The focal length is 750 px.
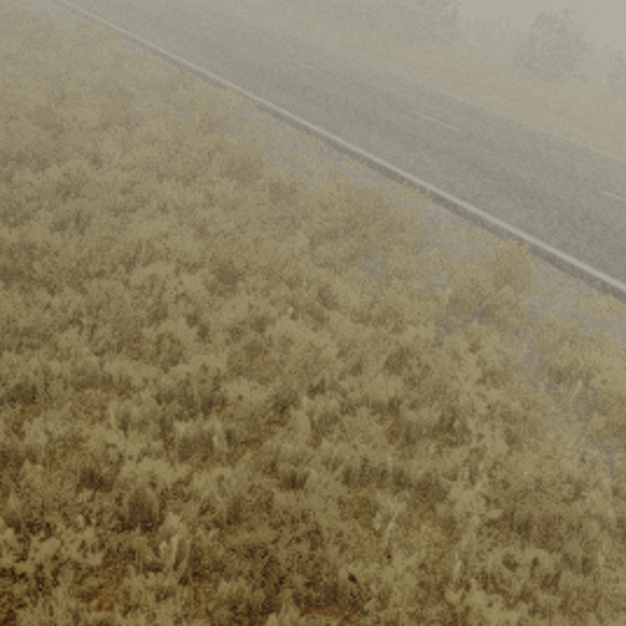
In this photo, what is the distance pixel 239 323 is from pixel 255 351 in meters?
0.64

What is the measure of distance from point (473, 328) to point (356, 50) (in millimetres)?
21634

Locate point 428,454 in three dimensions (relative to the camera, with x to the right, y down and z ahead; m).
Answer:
(1.10, 1.23, 7.31)

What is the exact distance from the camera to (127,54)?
2078 cm

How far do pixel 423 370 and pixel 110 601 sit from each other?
164 inches

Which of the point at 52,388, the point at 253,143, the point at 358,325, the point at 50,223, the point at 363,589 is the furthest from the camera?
the point at 253,143

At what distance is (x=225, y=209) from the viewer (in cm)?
1227

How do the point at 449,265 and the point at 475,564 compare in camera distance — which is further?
the point at 449,265

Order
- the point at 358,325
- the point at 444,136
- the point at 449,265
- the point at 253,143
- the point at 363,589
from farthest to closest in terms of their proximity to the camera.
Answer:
the point at 444,136, the point at 253,143, the point at 449,265, the point at 358,325, the point at 363,589

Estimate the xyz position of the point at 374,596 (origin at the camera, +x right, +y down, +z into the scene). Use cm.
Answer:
(49, 200, 612)

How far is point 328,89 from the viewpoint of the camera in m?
19.6

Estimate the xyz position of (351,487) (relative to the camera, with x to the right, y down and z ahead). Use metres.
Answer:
(0.38, 1.47, 7.20)

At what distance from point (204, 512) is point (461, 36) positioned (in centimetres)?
3179

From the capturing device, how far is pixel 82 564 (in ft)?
18.9

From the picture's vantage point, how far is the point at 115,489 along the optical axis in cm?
653

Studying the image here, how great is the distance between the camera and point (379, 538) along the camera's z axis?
680 cm

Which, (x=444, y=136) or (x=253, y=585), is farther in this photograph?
(x=444, y=136)

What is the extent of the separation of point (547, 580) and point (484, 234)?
6632 millimetres

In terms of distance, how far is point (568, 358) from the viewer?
876 cm

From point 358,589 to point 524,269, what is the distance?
6.84m

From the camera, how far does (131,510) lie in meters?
6.52

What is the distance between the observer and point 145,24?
960 inches

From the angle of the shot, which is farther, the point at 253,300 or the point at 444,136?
the point at 444,136
